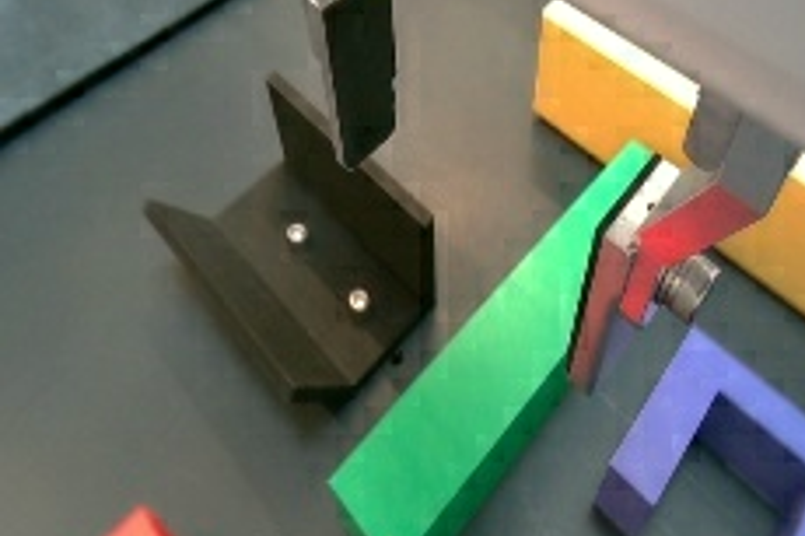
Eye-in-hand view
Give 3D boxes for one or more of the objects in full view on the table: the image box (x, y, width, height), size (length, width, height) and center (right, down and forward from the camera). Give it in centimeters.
1. black metal bracket: [147, 74, 287, 329]; [11.7, 8.5, 4.8]; [-5.5, 0.5, 27.4] cm

